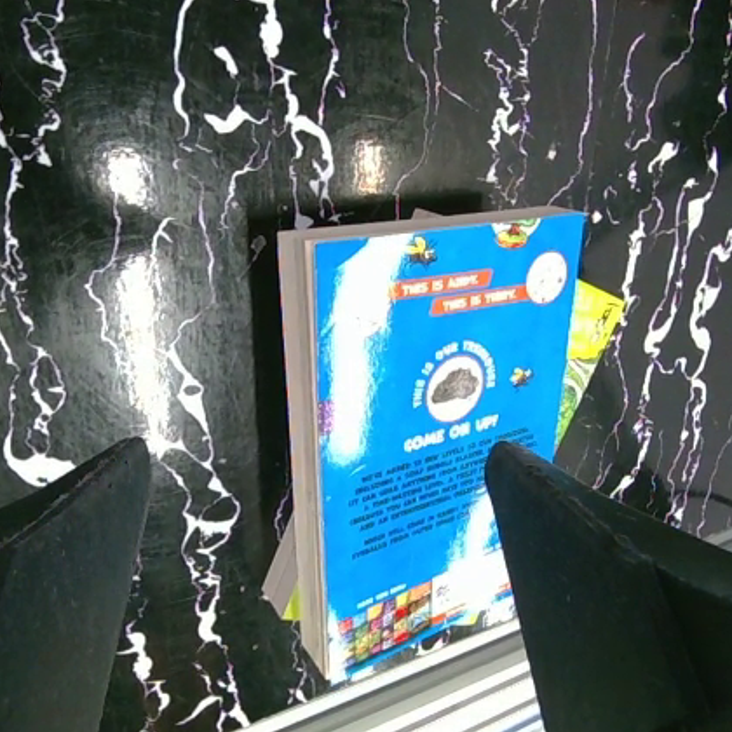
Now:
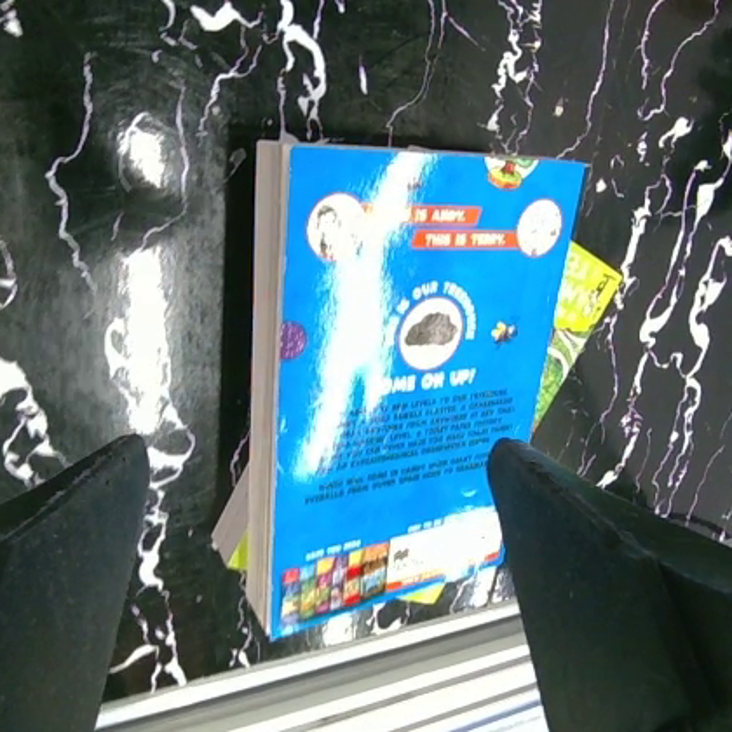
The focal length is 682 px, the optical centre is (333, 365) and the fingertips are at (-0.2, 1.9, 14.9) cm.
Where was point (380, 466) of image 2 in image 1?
[418, 514]
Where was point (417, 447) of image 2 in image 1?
[450, 491]
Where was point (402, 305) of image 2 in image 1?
[427, 368]
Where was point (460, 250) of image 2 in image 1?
[476, 309]
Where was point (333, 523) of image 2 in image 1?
[379, 572]
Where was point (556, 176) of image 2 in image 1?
[559, 229]
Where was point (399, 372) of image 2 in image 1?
[429, 428]
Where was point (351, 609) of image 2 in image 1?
[401, 645]
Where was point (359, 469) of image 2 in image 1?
[399, 520]
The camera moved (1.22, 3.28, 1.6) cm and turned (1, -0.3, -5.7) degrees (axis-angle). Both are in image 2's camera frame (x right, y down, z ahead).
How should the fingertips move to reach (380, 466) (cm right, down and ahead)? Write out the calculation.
Same point in image 1: (418, 514)
Lens distortion: small
With the camera's turn undone = (418, 514) rotated by (-1, 0.3, 5.7) degrees = (406, 535)
Parallax in y = 535 − 466 = 69 px
Pixels from centre = 535 − 365 = 170 px
Depth = (focal length × move down − pixels from centre × move ahead) / parallax = (682 × 3.28 − 170 × 1.6) / 69 = (2236.96 − 272) / 69 = 1964.96 / 69 = 28.5 cm
Right of the camera = (x − centre x) × depth / focal length = (380 − 333) × 28.5 / 682 = 2.0 cm
Down from the camera = (y − centre y) × depth / focal length = (466 − 365) × 28.5 / 682 = 4.2 cm
From the fingertips = (right, down, depth) − fingertips = (2.0, 4.2, 28.5) − (-0.2, 1.9, 14.9) = (2.2, 2.3, 13.6) cm
Would the fingertips close on that exact spot? no
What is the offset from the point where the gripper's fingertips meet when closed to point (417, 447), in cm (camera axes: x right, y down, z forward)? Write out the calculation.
Same point in image 1: (450, 491)
Lens distortion: small
With the camera's turn undone = (450, 491) rotated by (-1, 0.3, 5.7) degrees = (440, 515)
Parallax in y = 515 − 447 = 68 px
Pixels from centre = 515 − 365 = 150 px
Depth = (focal length × move down − pixels from centre × move ahead) / parallax = (682 × 3.28 − 150 × 1.6) / 68 = (2236.96 − 240) / 68 = 1996.96 / 68 = 29.4 cm
Right of the camera = (x − centre x) × depth / focal length = (417 − 333) × 29.4 / 682 = 3.6 cm
Down from the camera = (y − centre y) × depth / focal length = (447 − 365) × 29.4 / 682 = 3.5 cm
From the fingertips = (right, down, depth) − fingertips = (3.6, 3.5, 29.4) − (-0.2, 1.9, 14.9) = (3.8, 1.6, 14.5) cm
Would the fingertips close on that exact spot? no
